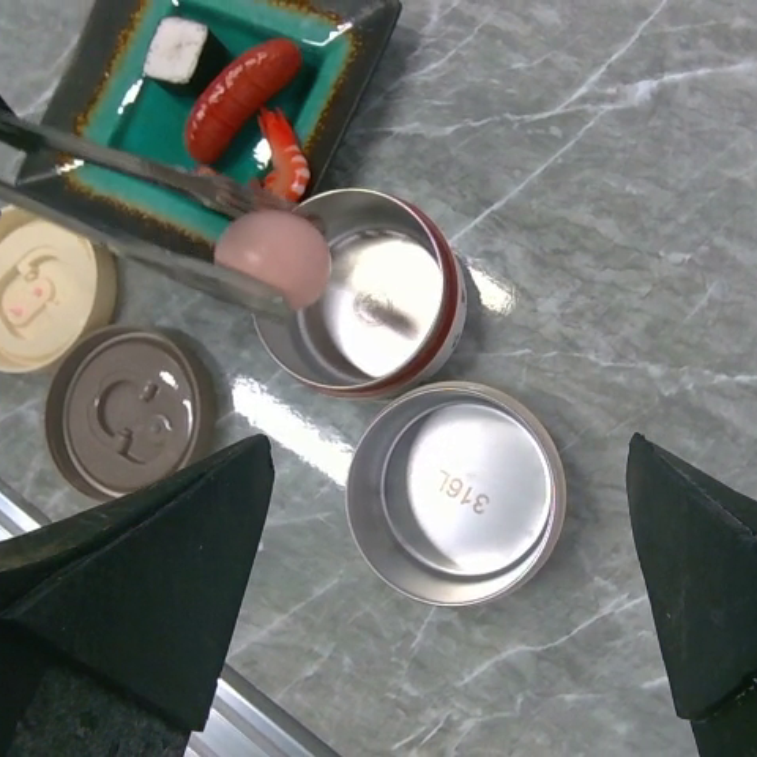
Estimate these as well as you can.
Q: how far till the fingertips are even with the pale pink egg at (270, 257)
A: approx. 5.0 inches
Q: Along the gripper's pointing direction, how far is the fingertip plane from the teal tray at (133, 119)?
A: approx. 12.6 inches
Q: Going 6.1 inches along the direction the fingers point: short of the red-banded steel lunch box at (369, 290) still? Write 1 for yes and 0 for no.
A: 1
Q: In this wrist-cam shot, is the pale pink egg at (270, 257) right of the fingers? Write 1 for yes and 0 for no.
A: 0
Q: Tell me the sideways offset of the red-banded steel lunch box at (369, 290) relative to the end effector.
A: left: 2.2 inches
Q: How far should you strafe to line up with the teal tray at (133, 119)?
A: left: 8.9 inches
